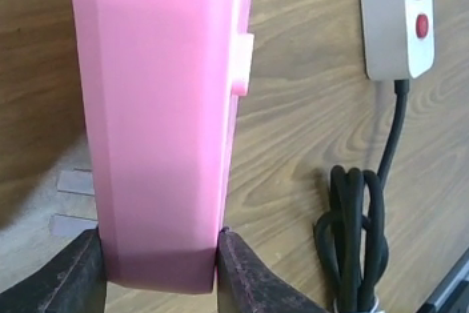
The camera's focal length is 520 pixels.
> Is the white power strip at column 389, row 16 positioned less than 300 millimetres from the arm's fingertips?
yes
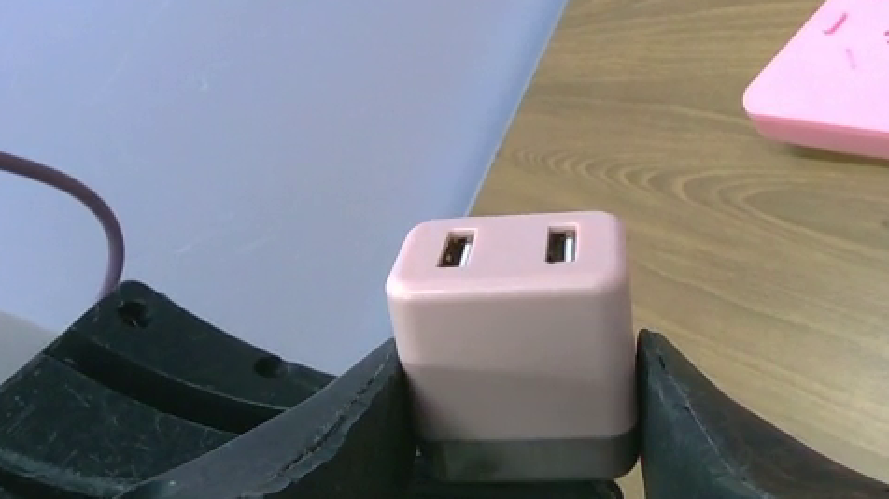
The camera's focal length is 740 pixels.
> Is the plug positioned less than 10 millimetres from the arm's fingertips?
no
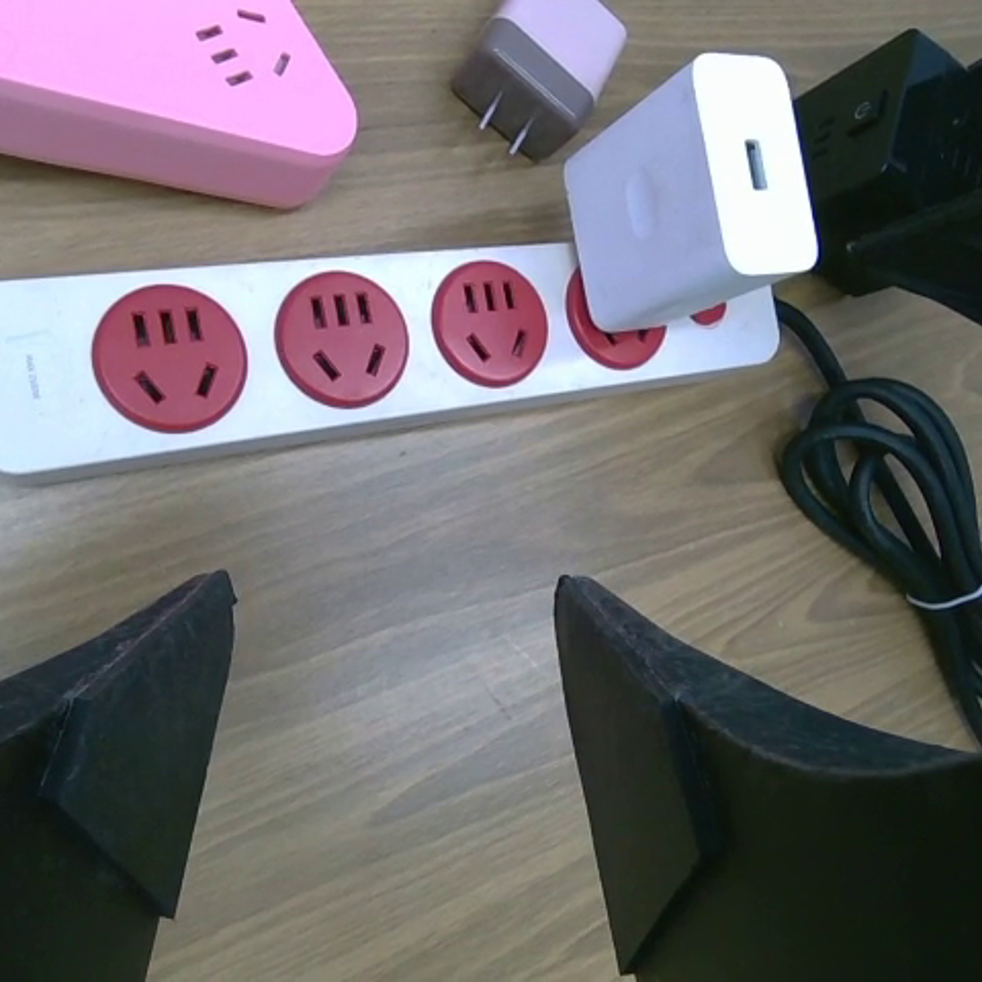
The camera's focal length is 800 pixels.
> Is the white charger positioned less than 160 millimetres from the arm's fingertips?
yes
